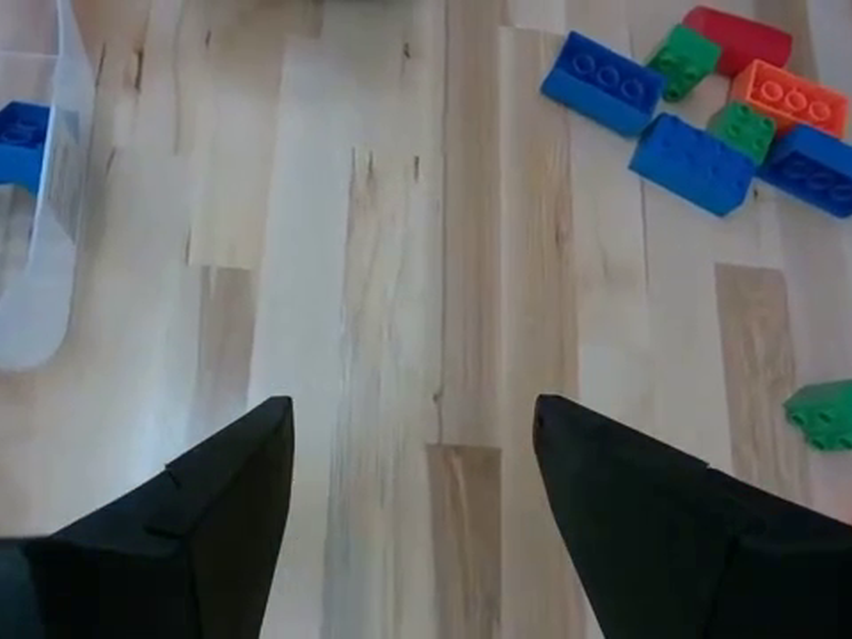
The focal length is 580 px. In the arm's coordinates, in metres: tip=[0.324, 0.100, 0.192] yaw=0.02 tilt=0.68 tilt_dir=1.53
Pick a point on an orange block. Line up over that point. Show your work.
Orange block: pixel (787, 96)
Going straight down, the gripper lands at: (364, 483)
Error right in the picture ≈ 0.258 m
Error up in the picture ≈ 0.226 m
Picture right, in the arm's axes = (cos(yaw), sin(yaw)) = (cos(0.02), sin(0.02)) = (1.000, 0.020)
Picture up, in the arm's axes = (-sin(yaw), cos(yaw)) = (-0.020, 1.000)
Move = error right * picture right + error up * picture up = 0.258 * (1.000, 0.020) + 0.226 * (-0.020, 1.000) = (0.253, 0.231) m
Goal = tip + move = (0.324, 0.100) + (0.253, 0.231) = (0.577, 0.331) m
Length of the move = sqrt(0.253^2 + 0.231^2) = 0.343 m
Lined up already (within 0.02 m)? 0.343 >= 0.02, so no
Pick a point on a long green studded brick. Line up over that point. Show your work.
Long green studded brick: pixel (687, 54)
Going straight down, the gripper lands at: (364, 483)
Error right in the picture ≈ 0.190 m
Error up in the picture ≈ 0.242 m
Picture right, in the arm's axes = (cos(yaw), sin(yaw)) = (cos(0.02), sin(0.02)) = (1.000, 0.020)
Picture up, in the arm's axes = (-sin(yaw), cos(yaw)) = (-0.020, 1.000)
Move = error right * picture right + error up * picture up = 0.190 * (1.000, 0.020) + 0.242 * (-0.020, 1.000) = (0.185, 0.246) m
Goal = tip + move = (0.324, 0.100) + (0.185, 0.246) = (0.509, 0.346) m
Length of the move = sqrt(0.185^2 + 0.246^2) = 0.308 m
Lined up already (within 0.02 m)? 0.308 >= 0.02, so no
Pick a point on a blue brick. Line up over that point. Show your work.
Blue brick: pixel (684, 158)
Going straight down, the gripper lands at: (364, 483)
Error right in the picture ≈ 0.184 m
Error up in the picture ≈ 0.178 m
Picture right, in the arm's axes = (cos(yaw), sin(yaw)) = (cos(0.02), sin(0.02)) = (1.000, 0.020)
Picture up, in the arm's axes = (-sin(yaw), cos(yaw)) = (-0.020, 1.000)
Move = error right * picture right + error up * picture up = 0.184 * (1.000, 0.020) + 0.178 * (-0.020, 1.000) = (0.180, 0.182) m
Goal = tip + move = (0.324, 0.100) + (0.180, 0.182) = (0.504, 0.282) m
Length of the move = sqrt(0.180^2 + 0.182^2) = 0.256 m
Lined up already (within 0.02 m)? 0.256 >= 0.02, so no
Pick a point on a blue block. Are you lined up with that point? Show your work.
Blue block: pixel (597, 82)
Going straight down, the gripper lands at: (364, 483)
Error right in the picture ≈ 0.137 m
Error up in the picture ≈ 0.225 m
Picture right, in the arm's axes = (cos(yaw), sin(yaw)) = (cos(0.02), sin(0.02)) = (1.000, 0.020)
Picture up, in the arm's axes = (-sin(yaw), cos(yaw)) = (-0.020, 1.000)
Move = error right * picture right + error up * picture up = 0.137 * (1.000, 0.020) + 0.225 * (-0.020, 1.000) = (0.133, 0.228) m
Goal = tip + move = (0.324, 0.100) + (0.133, 0.228) = (0.457, 0.328) m
Length of the move = sqrt(0.133^2 + 0.228^2) = 0.264 m
Lined up (within 0.02 m)? 0.264 >= 0.02, so no
